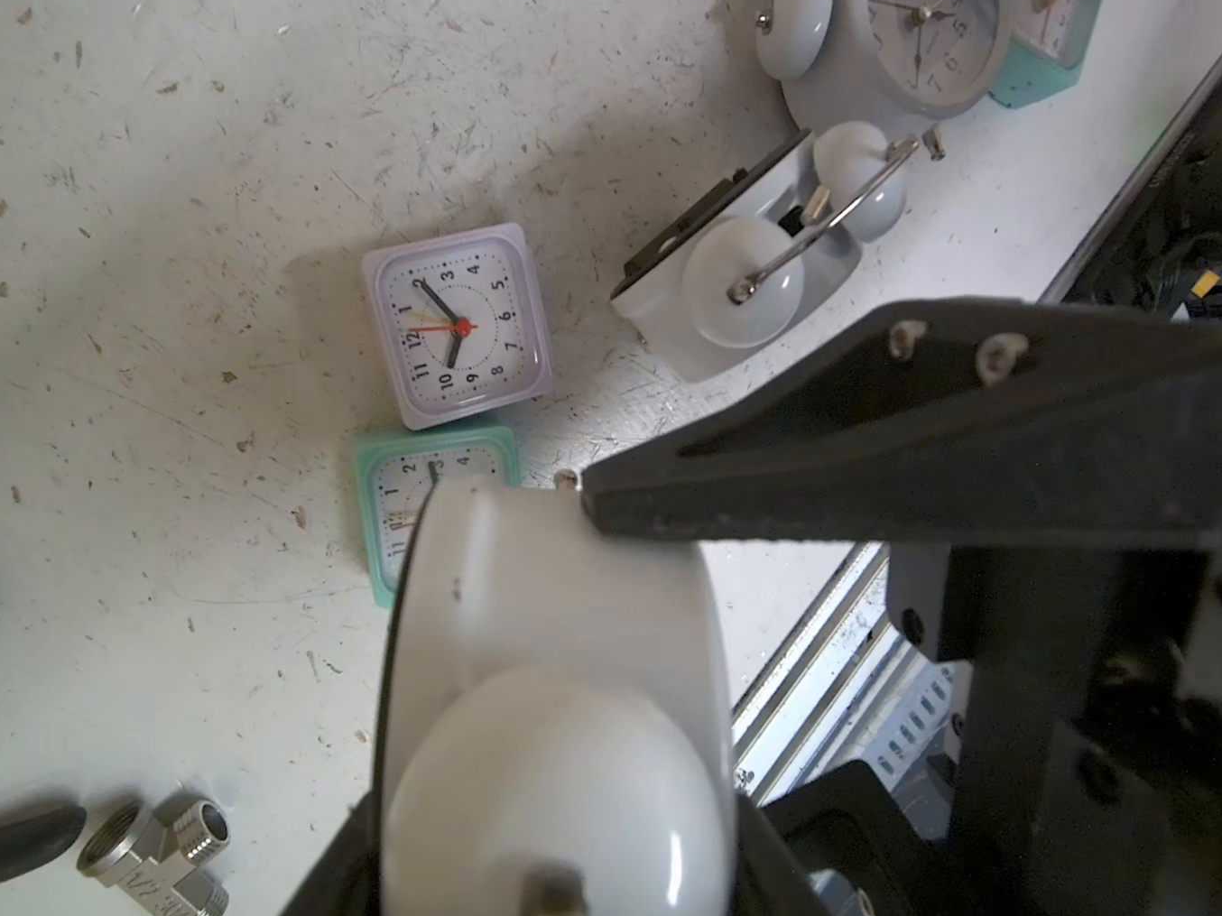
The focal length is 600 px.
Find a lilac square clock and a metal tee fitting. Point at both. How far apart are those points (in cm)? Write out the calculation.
Lilac square clock: pixel (456, 327), depth ≈ 21.9 cm
Metal tee fitting: pixel (156, 858), depth ≈ 21.9 cm
Difference in the image plane ≈ 21.1 cm
Depth difference = 21.9 - 21.9 = 0.0 cm
Straight-line distance = √(difference in the image plane² + depth difference²) = √(21.1² + 0.0²) = 21.1 cm
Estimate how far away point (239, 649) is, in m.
0.235
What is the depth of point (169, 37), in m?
0.199
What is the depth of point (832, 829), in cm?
12.6
